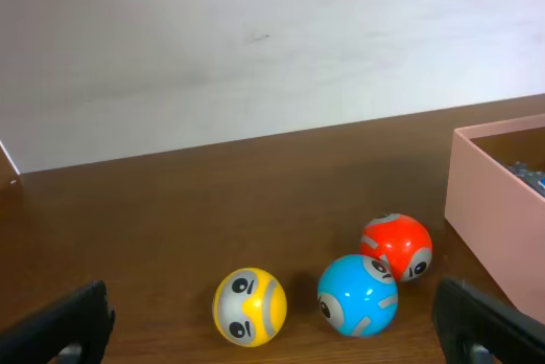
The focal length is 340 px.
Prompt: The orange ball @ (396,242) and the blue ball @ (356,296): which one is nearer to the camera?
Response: The blue ball, it seems.

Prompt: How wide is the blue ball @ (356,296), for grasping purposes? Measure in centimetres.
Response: Probably around 5.6 centimetres.

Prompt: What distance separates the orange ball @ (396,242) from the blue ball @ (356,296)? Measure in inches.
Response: Just about 2.5 inches.

